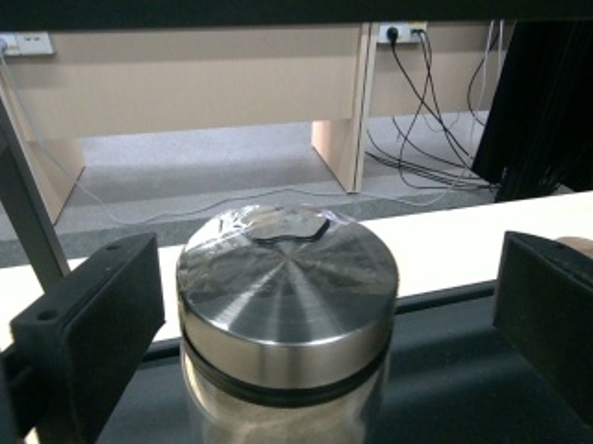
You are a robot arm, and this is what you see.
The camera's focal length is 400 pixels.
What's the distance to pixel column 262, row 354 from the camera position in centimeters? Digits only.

7.9

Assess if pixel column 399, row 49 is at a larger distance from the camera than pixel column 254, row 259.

yes

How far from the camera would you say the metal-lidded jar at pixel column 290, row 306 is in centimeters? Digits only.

8.5

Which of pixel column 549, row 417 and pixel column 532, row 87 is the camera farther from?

pixel column 532, row 87

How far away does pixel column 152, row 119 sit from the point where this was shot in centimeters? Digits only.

137.6

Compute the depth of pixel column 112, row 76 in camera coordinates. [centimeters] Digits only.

127.0

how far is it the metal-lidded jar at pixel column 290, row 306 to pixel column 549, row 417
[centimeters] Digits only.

16.5

